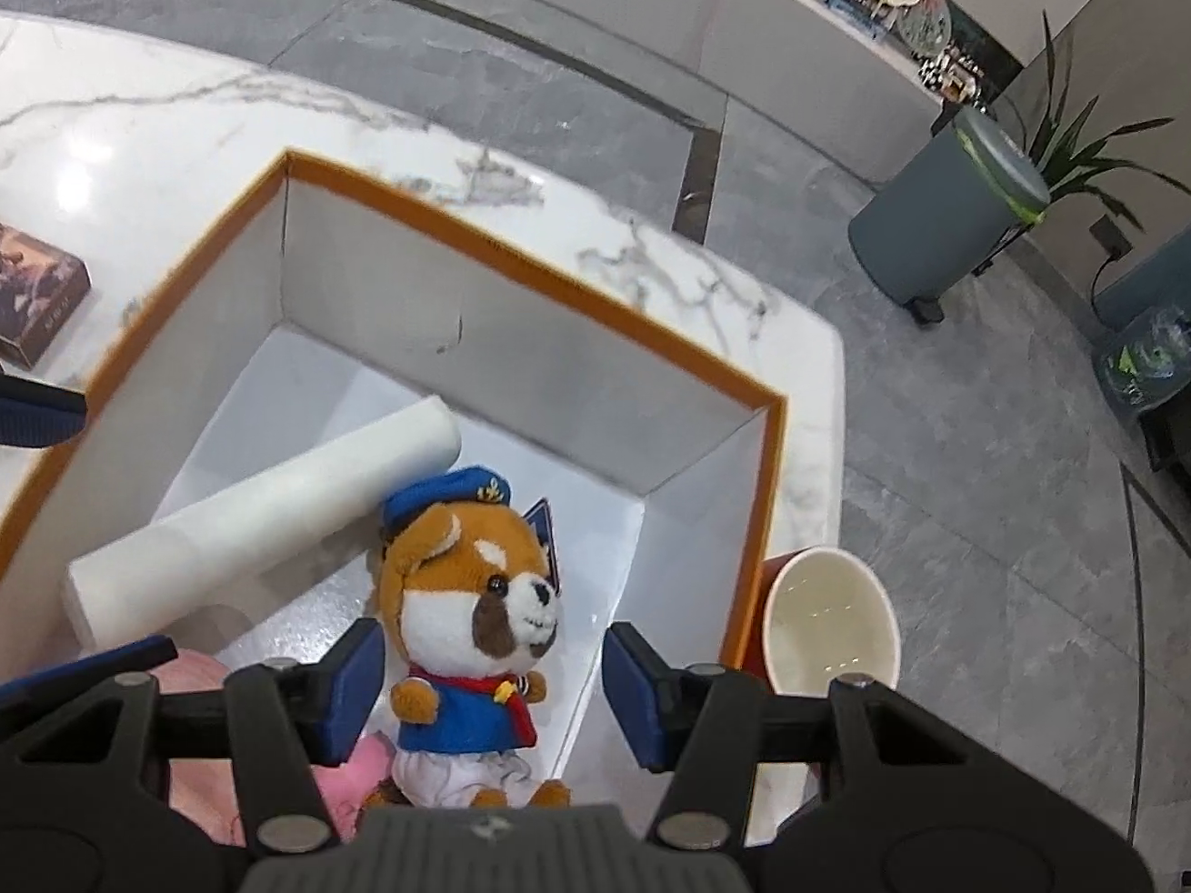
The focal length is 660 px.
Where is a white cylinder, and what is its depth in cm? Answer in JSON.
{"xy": [125, 590], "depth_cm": 19.5}
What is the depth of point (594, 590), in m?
0.31
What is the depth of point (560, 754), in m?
0.28
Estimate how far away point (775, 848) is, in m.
0.05
